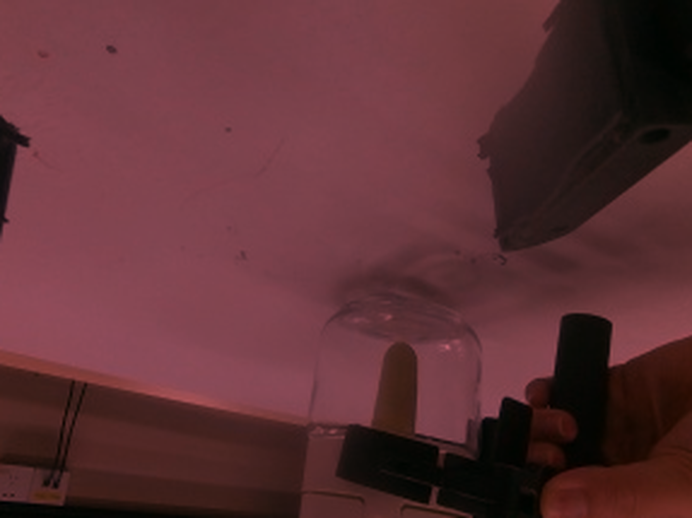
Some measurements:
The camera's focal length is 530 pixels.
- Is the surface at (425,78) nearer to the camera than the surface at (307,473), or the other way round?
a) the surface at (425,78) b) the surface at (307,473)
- a)
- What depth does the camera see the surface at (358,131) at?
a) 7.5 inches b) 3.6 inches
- a)
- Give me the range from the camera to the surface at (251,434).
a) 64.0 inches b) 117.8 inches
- a)
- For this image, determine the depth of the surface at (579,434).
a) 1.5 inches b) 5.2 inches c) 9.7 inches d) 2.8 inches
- c)
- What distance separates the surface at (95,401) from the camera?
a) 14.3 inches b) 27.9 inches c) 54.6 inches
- c)
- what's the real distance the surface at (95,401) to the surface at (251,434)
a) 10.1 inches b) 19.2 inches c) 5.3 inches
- b)
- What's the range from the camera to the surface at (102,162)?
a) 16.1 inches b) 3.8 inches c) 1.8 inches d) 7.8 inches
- d)
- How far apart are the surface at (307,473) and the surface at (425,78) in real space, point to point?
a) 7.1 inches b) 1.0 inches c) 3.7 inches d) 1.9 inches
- a)
